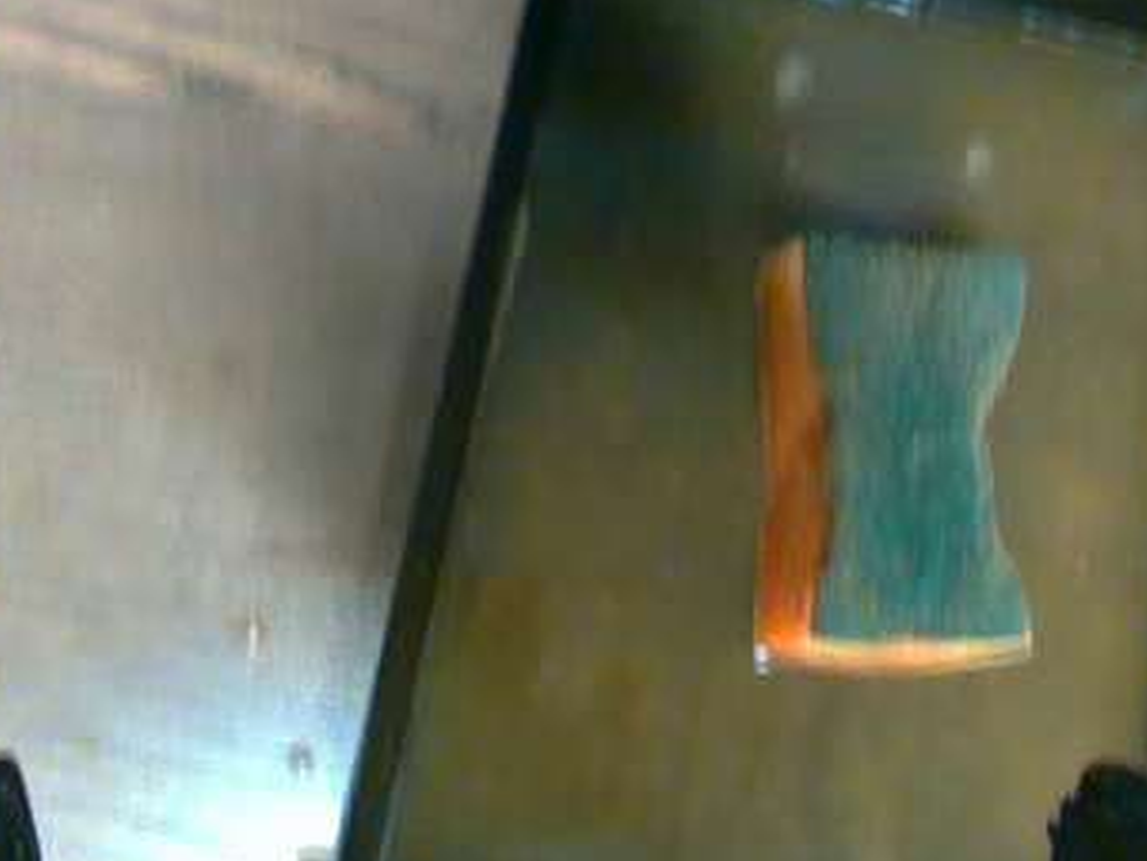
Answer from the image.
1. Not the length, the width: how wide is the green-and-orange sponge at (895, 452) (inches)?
Close to 1.9 inches.
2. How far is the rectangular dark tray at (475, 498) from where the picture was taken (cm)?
I'd estimate 25.1 centimetres.
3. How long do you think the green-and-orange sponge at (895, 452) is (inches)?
I make the green-and-orange sponge at (895, 452) about 3.7 inches.
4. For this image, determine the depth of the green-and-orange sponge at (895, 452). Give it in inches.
Approximately 9.1 inches.
